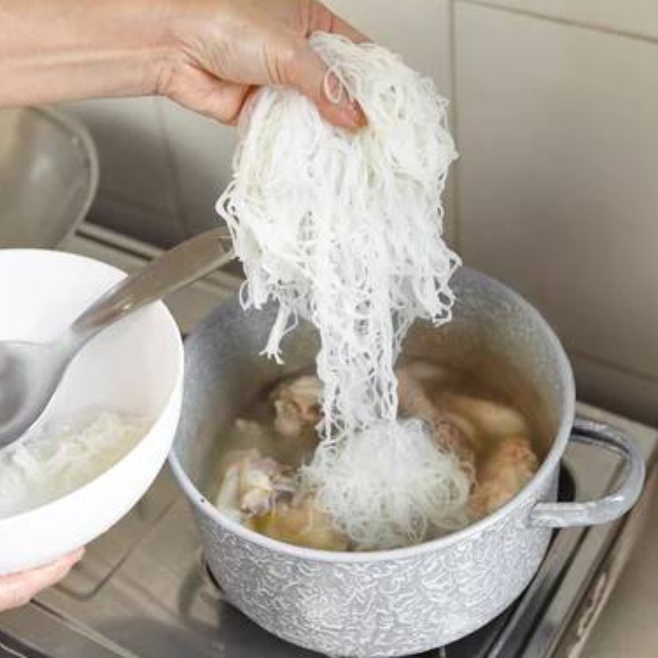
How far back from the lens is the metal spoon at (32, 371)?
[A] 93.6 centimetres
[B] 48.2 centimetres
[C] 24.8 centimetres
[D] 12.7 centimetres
[A]
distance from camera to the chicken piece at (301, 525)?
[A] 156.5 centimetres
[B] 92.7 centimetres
[B]
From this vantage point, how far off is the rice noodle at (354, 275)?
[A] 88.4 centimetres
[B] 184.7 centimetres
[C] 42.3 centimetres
[A]
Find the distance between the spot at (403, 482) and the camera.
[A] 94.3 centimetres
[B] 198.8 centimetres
[A]
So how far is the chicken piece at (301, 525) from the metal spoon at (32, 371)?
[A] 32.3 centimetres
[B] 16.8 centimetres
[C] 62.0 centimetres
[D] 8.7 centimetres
[B]
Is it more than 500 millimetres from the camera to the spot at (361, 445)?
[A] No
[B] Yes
[B]
